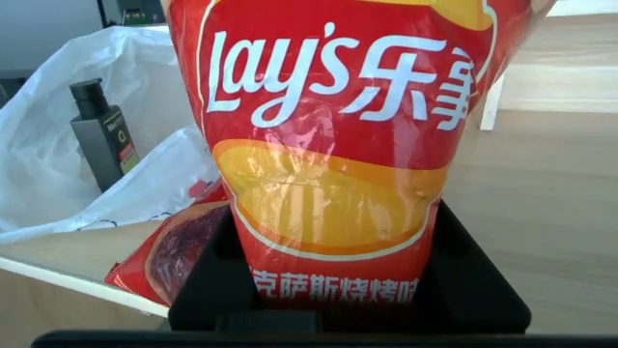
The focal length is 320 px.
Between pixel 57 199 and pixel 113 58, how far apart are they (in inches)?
7.44

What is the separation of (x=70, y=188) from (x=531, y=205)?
52.1cm

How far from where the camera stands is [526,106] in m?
0.503

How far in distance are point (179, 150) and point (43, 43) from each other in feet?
1.783

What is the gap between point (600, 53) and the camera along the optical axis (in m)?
0.437

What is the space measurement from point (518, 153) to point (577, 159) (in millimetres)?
60

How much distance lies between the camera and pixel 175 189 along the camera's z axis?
31.7cm

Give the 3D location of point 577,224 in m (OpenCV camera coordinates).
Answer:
(0.240, 0.042, 0.282)

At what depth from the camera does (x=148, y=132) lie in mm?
480

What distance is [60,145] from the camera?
38.4cm

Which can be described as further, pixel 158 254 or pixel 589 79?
pixel 589 79

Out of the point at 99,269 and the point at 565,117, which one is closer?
the point at 99,269

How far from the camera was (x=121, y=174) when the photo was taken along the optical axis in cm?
38.6

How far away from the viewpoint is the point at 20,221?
317 mm

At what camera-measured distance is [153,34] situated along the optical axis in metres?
0.406

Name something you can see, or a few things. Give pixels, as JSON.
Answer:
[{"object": "chips bag", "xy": [328, 145]}]

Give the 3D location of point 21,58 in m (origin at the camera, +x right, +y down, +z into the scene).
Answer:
(-0.576, -0.239, 0.631)

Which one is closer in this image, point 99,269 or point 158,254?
point 158,254
